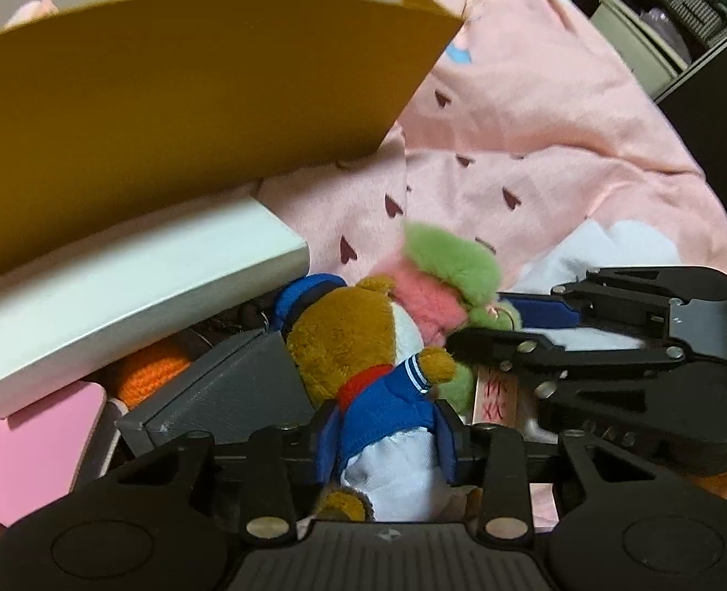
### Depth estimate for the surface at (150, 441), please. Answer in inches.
4.6 inches

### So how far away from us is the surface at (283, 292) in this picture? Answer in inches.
7.3 inches

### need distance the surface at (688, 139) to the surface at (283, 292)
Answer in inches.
77.6 inches

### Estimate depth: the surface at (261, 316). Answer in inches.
7.3 inches

